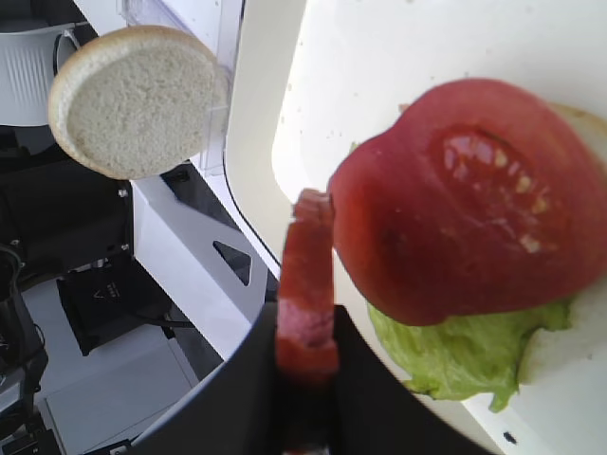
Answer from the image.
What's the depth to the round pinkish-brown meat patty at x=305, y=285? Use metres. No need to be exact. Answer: 0.09 m.
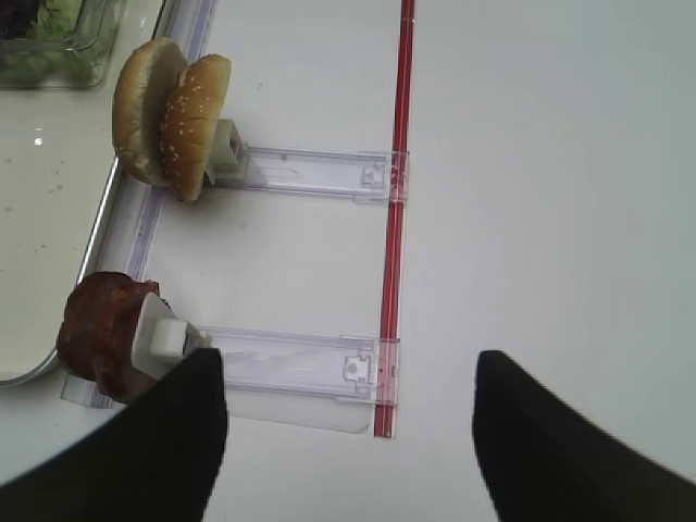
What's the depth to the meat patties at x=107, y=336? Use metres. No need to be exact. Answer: 0.26 m.
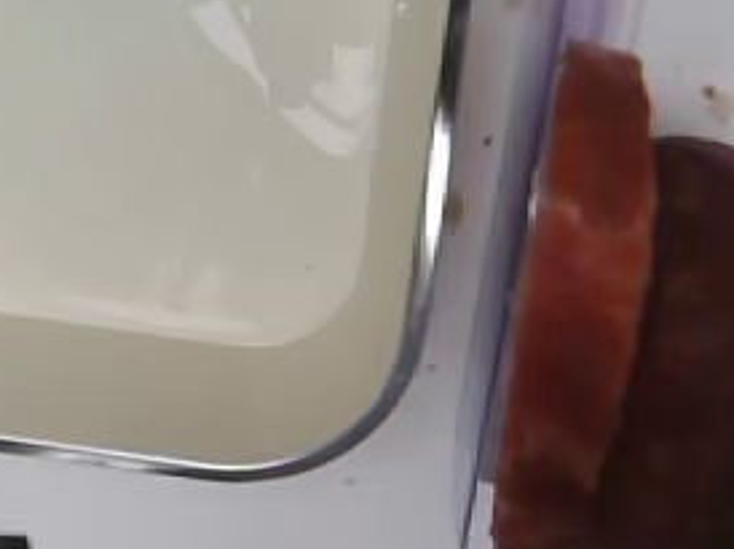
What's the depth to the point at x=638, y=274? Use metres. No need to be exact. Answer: 0.13 m.
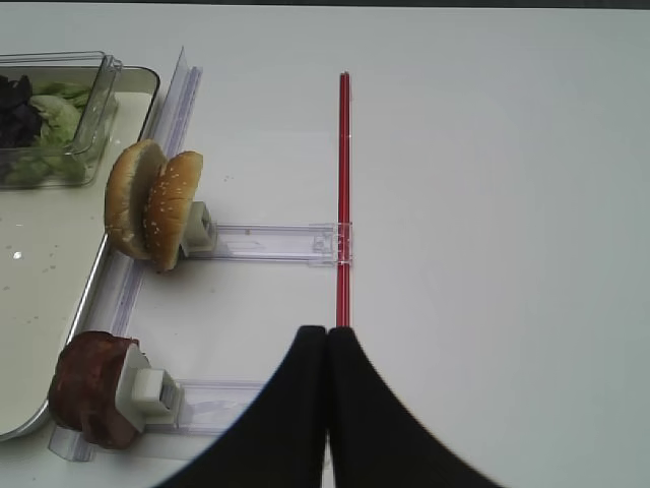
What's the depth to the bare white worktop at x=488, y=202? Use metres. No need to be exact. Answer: 0.44 m.
